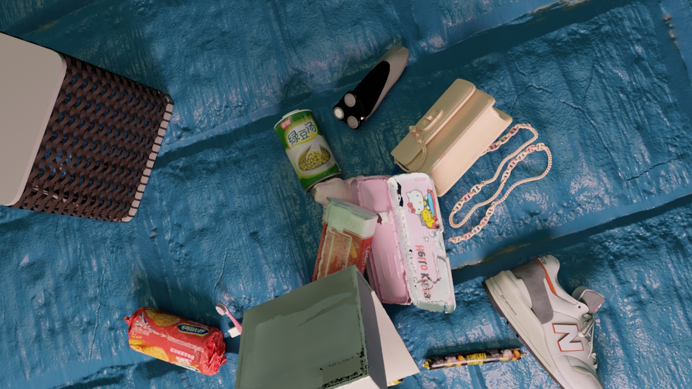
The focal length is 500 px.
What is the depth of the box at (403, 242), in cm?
71.9
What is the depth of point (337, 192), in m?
0.753
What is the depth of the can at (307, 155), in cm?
79.5
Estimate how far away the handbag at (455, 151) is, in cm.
75.5
